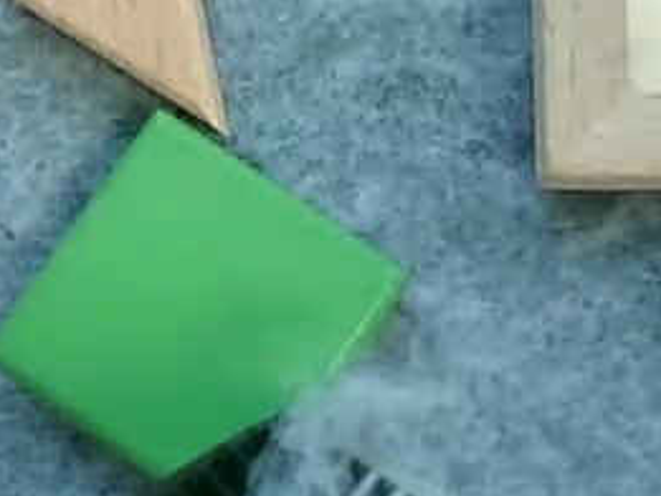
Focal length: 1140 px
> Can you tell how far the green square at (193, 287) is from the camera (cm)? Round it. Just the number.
13
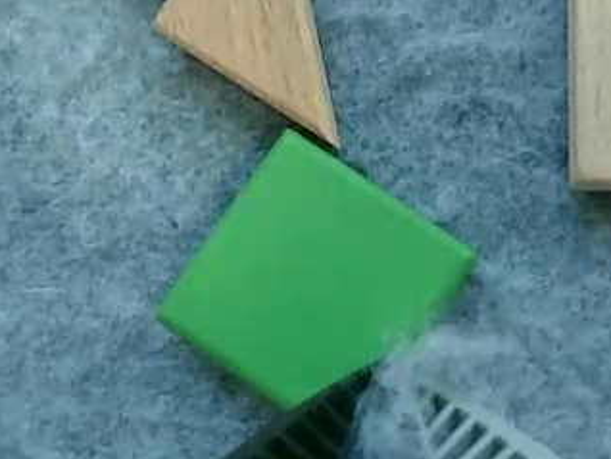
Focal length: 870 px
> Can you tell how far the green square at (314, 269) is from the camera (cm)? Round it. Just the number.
13
